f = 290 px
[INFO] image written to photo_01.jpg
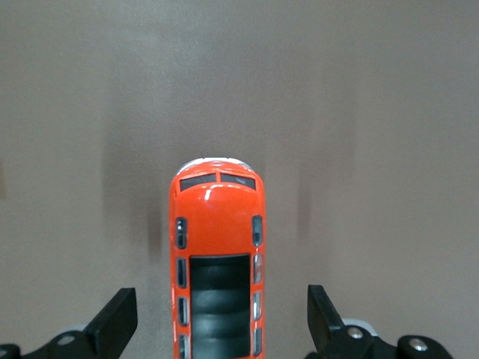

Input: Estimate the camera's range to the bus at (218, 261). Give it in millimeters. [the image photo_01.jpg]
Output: 130mm.
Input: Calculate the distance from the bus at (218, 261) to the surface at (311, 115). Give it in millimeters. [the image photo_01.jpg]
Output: 110mm.
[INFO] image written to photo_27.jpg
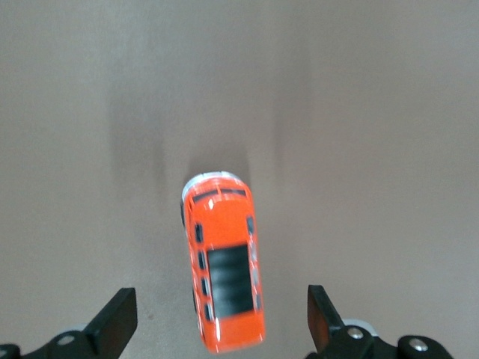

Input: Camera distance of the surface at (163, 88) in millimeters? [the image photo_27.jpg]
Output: 220mm.
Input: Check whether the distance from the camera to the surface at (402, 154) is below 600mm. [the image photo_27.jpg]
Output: Yes.
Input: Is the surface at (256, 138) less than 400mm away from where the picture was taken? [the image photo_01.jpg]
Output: Yes.
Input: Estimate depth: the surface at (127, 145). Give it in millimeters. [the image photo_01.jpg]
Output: 170mm.
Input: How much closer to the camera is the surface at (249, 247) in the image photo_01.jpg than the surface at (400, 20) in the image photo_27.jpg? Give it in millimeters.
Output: 126mm.
